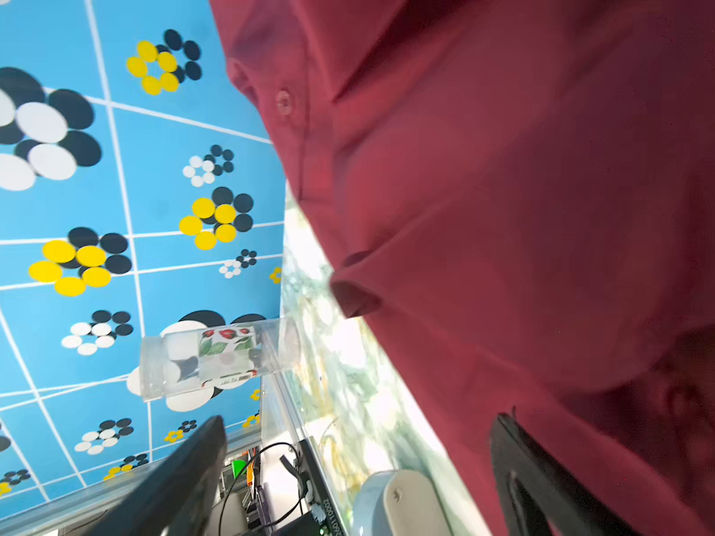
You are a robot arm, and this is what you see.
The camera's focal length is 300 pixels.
<question>Tell me which of point column 366, row 511 and point column 22, row 399 sits nearer to the lens.</question>
<answer>Point column 366, row 511, I think.</answer>
<question>Depth of point column 426, row 514 from the viewer (centimetres)?</question>
<answer>Approximately 18.1 centimeters.</answer>
<question>I'd like the distance from the camera to point column 196, row 323. Measure in centimetres.</question>
<answer>Around 49.6 centimeters.</answer>
<question>Could you tell me how far apart point column 51, row 68 and point column 426, row 514 really are (centimetres)?</question>
<answer>That's roughly 47.3 centimeters.</answer>
<question>Which has the larger distance to the camera, point column 88, row 192 or point column 51, row 68?</question>
<answer>The farther one is point column 88, row 192.</answer>
<question>Need depth of point column 215, row 72 from the camera. Measure in centimetres.</question>
<answer>Point column 215, row 72 sits about 34.5 centimeters away.</answer>
